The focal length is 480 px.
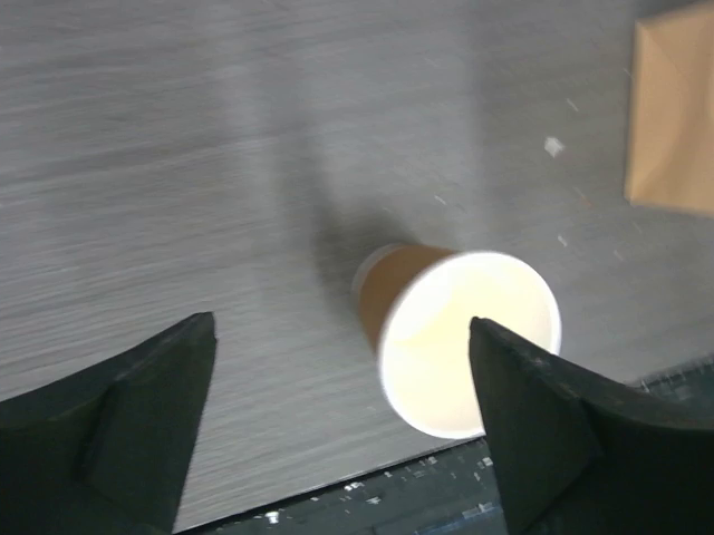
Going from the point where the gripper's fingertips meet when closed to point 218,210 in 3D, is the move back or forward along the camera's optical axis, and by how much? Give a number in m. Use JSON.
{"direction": "forward", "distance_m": 0.111}

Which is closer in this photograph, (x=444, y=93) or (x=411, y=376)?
(x=411, y=376)

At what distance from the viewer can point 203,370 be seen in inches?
5.45

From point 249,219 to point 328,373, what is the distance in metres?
0.108

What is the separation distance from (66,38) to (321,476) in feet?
0.943

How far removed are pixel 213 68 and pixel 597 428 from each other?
23.7 centimetres

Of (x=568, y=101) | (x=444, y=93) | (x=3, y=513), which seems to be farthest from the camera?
(x=568, y=101)

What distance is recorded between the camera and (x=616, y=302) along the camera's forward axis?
1.148ft

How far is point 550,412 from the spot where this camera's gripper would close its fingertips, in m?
0.071

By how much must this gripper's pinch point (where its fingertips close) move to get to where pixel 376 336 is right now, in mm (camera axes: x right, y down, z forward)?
(14, 12, 70)

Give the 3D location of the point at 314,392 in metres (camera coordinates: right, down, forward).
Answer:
(-0.027, 0.079, 0.301)

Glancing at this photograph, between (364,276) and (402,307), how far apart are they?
8.0cm

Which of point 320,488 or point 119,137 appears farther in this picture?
point 320,488

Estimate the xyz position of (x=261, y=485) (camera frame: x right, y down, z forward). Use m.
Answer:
(-0.061, 0.140, 0.306)

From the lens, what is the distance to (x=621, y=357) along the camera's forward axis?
0.365m

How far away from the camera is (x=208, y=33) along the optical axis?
23.9 centimetres

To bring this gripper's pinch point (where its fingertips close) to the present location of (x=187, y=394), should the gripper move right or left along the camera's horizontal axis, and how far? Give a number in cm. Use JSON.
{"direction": "left", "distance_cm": 3.9}

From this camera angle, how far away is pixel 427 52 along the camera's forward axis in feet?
0.889

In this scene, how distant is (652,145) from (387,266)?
19.4cm

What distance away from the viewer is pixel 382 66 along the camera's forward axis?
26.6 cm

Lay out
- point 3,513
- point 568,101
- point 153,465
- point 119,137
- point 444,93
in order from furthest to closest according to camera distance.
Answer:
point 568,101 > point 444,93 > point 119,137 > point 153,465 > point 3,513

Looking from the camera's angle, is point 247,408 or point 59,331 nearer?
point 59,331

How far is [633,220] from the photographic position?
33.7 centimetres

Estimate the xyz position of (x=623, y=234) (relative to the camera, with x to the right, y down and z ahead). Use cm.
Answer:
(18.5, -2.3, 33.7)

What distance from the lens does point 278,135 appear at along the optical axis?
259mm

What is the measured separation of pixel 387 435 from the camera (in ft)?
1.061

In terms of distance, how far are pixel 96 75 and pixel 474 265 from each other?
7.92 inches
